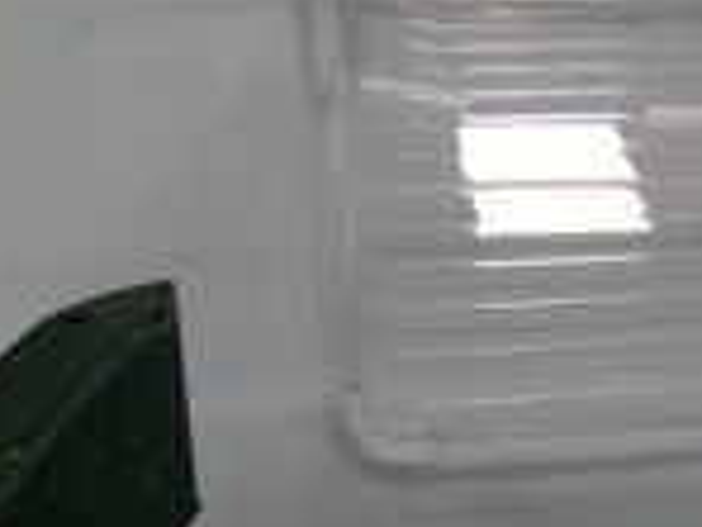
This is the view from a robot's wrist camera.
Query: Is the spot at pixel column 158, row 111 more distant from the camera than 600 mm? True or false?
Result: false
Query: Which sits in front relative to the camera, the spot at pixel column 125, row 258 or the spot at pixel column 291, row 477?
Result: the spot at pixel column 291, row 477
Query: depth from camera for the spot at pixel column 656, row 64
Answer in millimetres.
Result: 264 mm
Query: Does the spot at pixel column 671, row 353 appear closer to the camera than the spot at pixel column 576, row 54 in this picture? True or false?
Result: true
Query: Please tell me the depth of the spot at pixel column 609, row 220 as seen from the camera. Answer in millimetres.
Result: 219 mm
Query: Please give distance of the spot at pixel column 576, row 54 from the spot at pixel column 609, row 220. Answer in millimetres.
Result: 68 mm
